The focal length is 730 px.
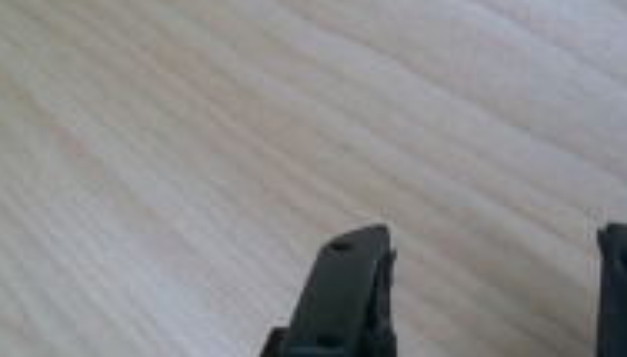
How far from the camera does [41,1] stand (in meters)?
0.196

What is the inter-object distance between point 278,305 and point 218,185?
30 mm

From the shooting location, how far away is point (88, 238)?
0.169 m

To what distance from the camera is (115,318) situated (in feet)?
0.526

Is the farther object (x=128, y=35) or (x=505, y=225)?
(x=128, y=35)

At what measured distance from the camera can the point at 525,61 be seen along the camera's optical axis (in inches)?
5.64

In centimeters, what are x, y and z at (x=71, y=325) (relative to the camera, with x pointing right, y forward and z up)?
(-5.1, 16.4, -3.2)

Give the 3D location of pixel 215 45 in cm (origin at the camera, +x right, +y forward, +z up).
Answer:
(-2.1, 17.3, 3.0)

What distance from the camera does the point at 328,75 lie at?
15.9 cm

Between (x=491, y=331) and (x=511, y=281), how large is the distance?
10mm

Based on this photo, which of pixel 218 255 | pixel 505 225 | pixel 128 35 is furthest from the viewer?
pixel 128 35

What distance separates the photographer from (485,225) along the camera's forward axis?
13.6 centimetres

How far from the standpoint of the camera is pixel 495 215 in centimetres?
13.6

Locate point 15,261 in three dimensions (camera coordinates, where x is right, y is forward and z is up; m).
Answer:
(-0.066, 0.174, -0.019)

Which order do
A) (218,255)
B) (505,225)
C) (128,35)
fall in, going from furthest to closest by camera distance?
(128,35), (218,255), (505,225)

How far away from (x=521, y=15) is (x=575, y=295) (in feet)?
0.193

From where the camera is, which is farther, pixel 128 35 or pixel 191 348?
pixel 128 35

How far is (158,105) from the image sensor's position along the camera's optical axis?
0.173m

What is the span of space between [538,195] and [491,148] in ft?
0.044

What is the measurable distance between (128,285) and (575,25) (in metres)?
0.108

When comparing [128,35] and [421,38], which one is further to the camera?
[128,35]

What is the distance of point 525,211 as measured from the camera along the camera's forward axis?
134mm
